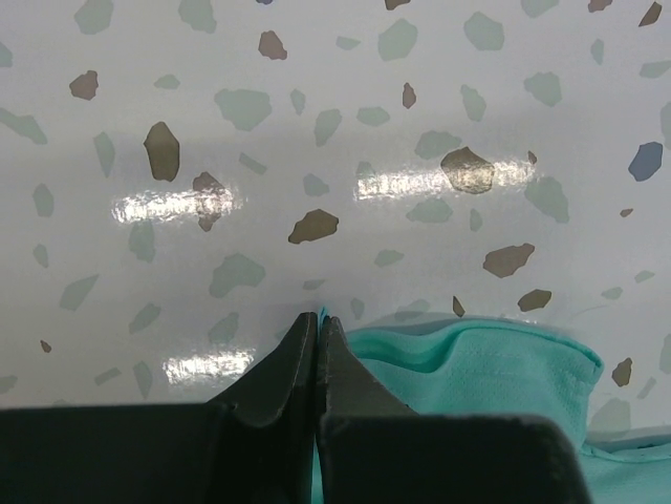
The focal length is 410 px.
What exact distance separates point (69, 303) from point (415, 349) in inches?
5.21

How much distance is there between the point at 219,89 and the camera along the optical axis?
0.474ft

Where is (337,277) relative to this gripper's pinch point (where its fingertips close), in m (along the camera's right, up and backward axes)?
(0.006, 0.016, -0.009)

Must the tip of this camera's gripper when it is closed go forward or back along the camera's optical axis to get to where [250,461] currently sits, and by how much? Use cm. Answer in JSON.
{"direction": "back", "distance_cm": 10.1}

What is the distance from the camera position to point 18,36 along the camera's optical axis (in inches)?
5.44

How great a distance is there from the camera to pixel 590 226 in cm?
16.0

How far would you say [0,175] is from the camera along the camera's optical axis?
5.69 inches

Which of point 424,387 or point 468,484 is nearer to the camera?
point 468,484

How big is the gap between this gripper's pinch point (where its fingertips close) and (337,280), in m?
0.018

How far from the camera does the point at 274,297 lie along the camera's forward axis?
15.7cm

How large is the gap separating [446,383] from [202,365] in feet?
0.311

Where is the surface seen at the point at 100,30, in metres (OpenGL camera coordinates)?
(-0.084, 0.077, -0.139)

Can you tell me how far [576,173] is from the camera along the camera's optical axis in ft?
0.513

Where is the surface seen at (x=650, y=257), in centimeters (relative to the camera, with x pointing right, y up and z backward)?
(12.5, -0.1, -16.3)

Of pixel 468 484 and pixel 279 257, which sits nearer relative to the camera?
pixel 468 484

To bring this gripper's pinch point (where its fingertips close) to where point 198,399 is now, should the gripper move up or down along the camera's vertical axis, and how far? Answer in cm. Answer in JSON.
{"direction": "down", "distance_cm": 3.3}

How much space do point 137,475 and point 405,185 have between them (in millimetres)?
136

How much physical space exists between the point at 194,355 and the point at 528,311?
0.134 meters

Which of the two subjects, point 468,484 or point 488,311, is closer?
point 468,484

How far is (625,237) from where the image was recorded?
16.2cm

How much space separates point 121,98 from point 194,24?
3.6 cm

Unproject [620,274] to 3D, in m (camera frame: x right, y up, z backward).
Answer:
(0.113, -0.008, -0.164)

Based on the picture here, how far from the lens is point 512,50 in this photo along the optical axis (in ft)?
0.486

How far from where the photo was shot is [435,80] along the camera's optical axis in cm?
14.8

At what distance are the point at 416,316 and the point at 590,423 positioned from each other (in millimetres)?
92
